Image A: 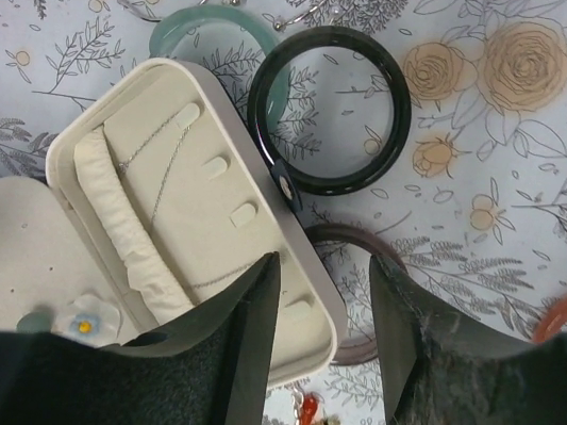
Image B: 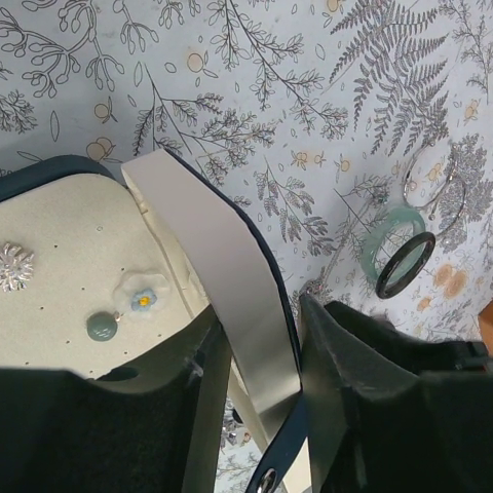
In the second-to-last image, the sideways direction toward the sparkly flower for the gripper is left.
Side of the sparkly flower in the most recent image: left.
